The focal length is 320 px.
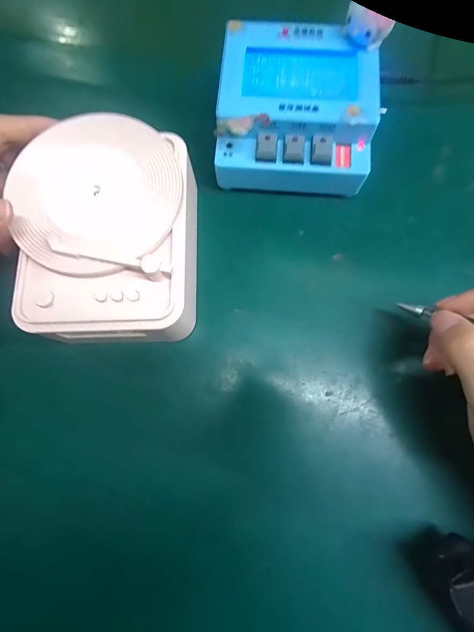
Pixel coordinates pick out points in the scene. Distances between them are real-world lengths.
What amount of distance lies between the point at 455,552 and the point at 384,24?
291 mm

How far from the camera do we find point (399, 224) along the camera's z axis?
229mm

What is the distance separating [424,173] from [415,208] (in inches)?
1.17

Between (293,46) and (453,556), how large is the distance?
0.308 m

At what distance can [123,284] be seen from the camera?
0.178 metres

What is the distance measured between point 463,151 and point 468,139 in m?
0.011

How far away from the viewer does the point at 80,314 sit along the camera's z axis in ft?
0.593

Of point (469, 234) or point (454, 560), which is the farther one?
point (469, 234)

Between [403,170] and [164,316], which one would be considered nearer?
[164,316]

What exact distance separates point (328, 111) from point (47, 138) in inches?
6.69

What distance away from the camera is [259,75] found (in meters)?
0.208

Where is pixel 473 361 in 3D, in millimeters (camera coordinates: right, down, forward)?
(104, 20, 142)

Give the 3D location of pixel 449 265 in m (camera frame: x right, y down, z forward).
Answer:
(0.145, -0.034, 0.220)

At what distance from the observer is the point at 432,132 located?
242 mm

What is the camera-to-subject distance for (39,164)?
19.2cm

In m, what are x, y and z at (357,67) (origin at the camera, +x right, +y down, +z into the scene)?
(0.077, -0.158, 0.205)

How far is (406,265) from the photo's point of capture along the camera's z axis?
224 millimetres

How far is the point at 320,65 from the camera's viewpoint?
0.209 meters

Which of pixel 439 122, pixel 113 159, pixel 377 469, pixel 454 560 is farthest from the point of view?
pixel 439 122

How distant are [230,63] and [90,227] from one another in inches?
5.46

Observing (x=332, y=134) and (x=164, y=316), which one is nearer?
(x=164, y=316)

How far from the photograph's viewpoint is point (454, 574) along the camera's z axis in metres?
0.148

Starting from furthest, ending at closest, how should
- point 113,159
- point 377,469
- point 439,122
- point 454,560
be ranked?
point 439,122, point 377,469, point 113,159, point 454,560
